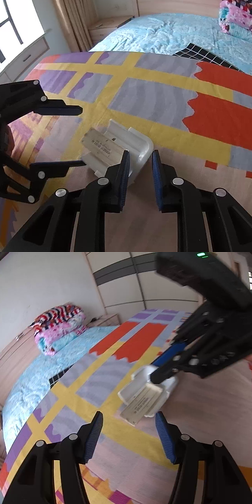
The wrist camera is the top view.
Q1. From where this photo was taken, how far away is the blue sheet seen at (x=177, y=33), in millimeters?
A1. 803 millimeters.

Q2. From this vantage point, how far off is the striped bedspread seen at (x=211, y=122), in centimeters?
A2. Depth: 13.6 centimeters.

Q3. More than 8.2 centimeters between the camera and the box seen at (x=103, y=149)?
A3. yes

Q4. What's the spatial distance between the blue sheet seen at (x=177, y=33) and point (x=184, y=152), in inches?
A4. Around 40.1 inches.

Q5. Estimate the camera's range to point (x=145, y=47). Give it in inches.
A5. Somewhere near 29.0 inches.

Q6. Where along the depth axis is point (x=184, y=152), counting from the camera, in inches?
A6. Roughly 5.1 inches.

